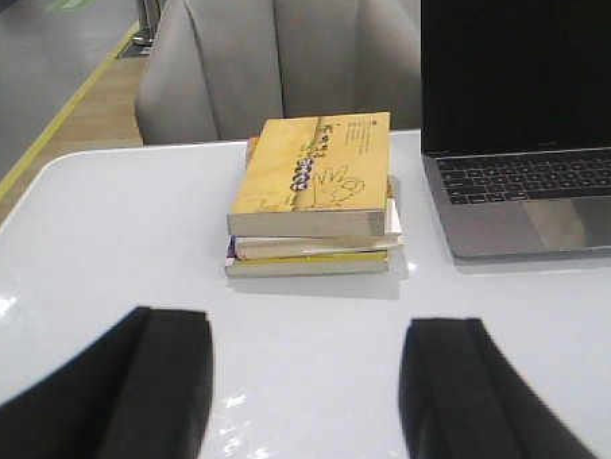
how far away is the spot at pixel (571,93) from the camera in this shot

roughly 753mm

Estimate how far from the lens the spot at pixel (304,23) is.

roughly 1093mm

How much more depth does the spot at pixel (289,11) have than the spot at pixel (89,196)?

roughly 318mm

